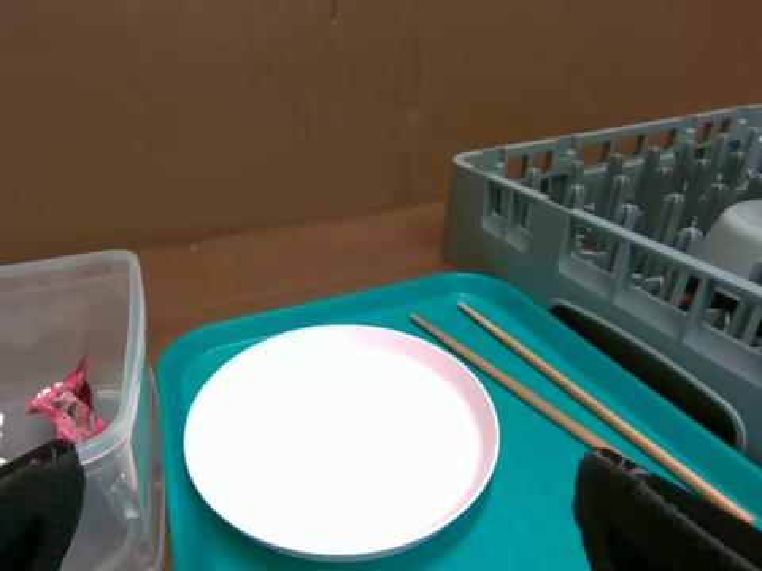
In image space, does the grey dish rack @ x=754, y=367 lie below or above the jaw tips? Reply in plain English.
The grey dish rack @ x=754, y=367 appears above the jaw tips in the photo.
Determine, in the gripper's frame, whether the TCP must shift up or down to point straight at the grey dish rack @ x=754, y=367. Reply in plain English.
In the gripper's own frame, pointing straight at the grey dish rack @ x=754, y=367 requires the gripper to move down.
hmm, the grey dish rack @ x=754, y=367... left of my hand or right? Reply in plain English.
The lateral correction needed for the grey dish rack is to the right.
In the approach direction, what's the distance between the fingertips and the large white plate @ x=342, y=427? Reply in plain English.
The large white plate lies ahead of the gripper tips, along the gripper axis, by 18cm.
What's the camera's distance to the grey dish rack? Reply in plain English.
Measured from the camera, the grey dish rack is 28cm away.
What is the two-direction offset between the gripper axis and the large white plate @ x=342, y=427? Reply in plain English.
The alignment correction needed for the large white plate @ x=342, y=427 in the tool frame is 1cm right and 15cm down.
